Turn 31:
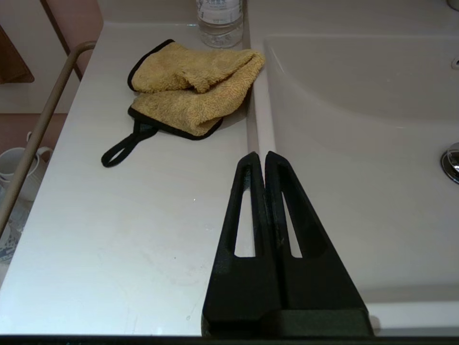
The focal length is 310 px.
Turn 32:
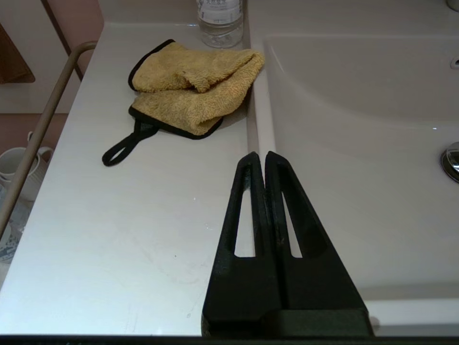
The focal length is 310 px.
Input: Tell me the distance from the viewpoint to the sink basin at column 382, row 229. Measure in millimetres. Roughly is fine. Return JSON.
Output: {"value_mm": 342}
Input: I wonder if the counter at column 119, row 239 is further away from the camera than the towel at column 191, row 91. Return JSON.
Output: {"value": false}
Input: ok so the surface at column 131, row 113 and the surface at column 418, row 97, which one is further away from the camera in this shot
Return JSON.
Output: {"value": "surface at column 418, row 97"}
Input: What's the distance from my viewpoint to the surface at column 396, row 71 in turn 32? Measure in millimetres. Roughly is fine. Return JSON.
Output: {"value_mm": 431}
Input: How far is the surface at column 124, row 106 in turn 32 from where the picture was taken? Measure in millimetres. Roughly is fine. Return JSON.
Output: {"value_mm": 385}
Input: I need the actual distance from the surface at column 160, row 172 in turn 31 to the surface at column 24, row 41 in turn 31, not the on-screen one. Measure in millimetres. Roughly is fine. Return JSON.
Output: {"value_mm": 447}
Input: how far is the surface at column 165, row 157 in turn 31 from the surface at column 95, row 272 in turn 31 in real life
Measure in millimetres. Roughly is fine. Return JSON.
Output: {"value_mm": 133}
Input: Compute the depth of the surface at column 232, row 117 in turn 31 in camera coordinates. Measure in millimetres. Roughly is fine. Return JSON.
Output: {"value_mm": 373}
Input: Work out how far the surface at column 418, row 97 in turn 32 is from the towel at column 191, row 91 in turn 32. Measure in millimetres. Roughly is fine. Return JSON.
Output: {"value_mm": 338}
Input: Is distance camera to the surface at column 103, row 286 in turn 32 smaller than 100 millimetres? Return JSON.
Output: {"value": false}
